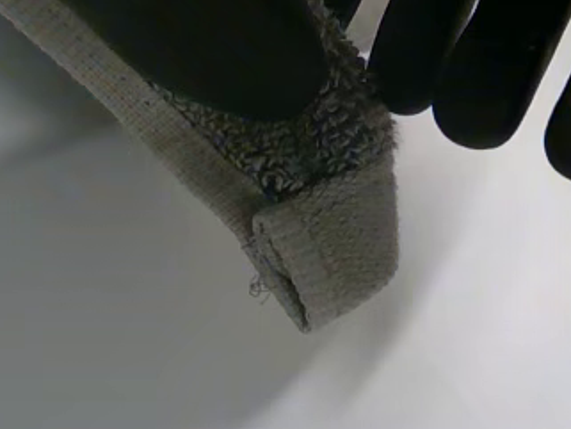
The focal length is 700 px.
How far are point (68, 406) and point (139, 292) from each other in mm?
27

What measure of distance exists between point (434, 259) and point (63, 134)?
10.8cm

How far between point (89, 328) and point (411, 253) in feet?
0.310

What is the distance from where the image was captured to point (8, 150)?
0.152 m

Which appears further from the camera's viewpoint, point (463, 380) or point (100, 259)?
point (463, 380)

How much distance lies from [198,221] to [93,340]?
0.038 meters

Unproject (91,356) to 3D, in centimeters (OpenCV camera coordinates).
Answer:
(-3.6, 2.7, 14.2)

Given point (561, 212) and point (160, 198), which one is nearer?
point (160, 198)

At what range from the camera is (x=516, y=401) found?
20.0 cm

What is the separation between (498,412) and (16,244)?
0.431 feet

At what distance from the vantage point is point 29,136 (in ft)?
0.510

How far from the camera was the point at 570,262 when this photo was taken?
24.8 centimetres

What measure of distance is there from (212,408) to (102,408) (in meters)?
0.023

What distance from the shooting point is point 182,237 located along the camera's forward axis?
0.537ft

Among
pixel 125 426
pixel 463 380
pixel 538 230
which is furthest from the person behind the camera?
pixel 538 230

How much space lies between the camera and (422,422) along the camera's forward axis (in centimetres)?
17.7

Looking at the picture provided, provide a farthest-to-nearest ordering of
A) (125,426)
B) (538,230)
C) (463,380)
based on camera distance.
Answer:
(538,230) → (463,380) → (125,426)

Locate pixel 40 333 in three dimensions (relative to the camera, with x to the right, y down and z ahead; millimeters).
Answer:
(-45, 22, 139)

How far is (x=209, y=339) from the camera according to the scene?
15.6 cm

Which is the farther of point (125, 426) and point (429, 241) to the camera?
point (429, 241)

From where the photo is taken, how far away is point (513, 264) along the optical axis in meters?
0.228

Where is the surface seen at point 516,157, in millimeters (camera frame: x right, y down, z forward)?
(89, -22, 261)

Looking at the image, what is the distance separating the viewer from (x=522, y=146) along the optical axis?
0.874 ft
